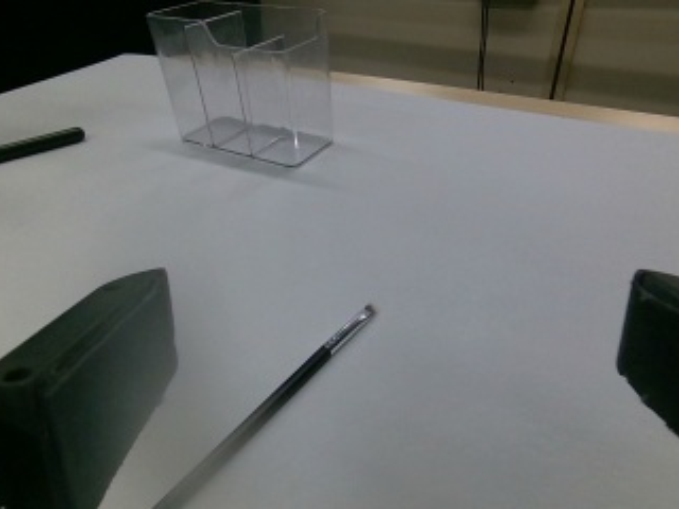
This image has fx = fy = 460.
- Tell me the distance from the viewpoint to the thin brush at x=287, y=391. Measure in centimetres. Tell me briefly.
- Around 19.2 cm.
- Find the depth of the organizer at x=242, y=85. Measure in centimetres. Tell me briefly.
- 32.9 cm.
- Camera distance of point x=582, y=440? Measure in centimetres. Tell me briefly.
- It's 16.7 cm away.
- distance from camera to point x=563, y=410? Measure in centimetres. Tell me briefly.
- Somewhere near 17.7 cm.
